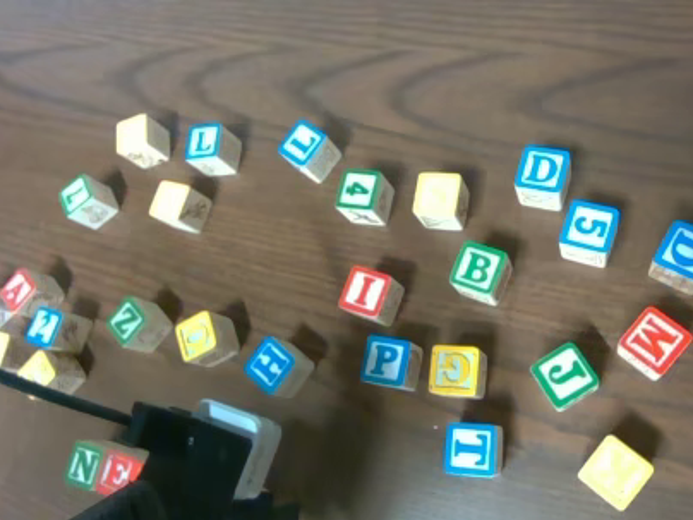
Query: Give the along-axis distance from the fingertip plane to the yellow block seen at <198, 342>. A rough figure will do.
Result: The yellow block seen at <198, 342>: 11in.
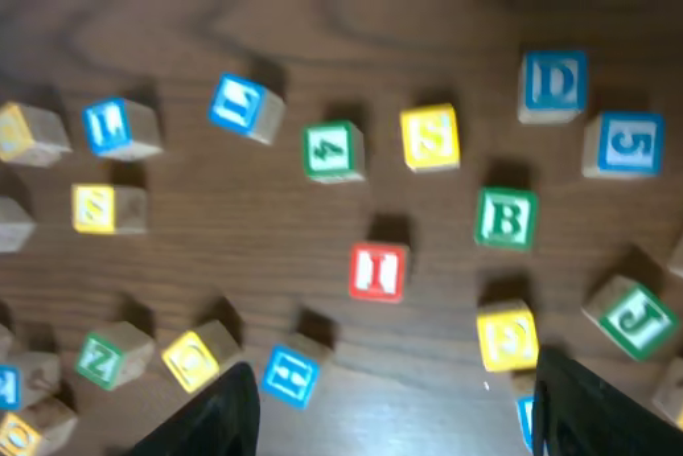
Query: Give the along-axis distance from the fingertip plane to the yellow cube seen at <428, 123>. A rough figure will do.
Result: The yellow cube seen at <428, 123>: 7in.
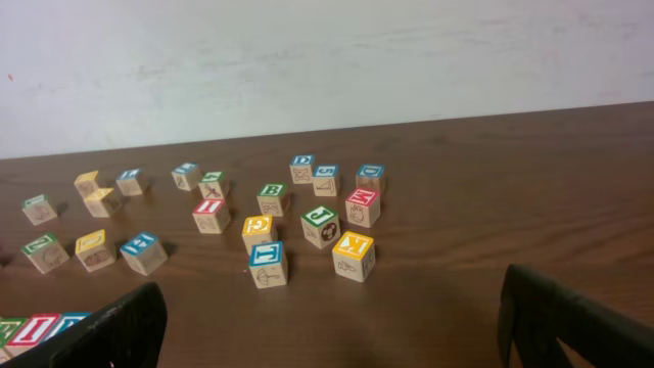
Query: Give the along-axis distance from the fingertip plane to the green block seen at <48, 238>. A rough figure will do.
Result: The green block seen at <48, 238>: 10in.
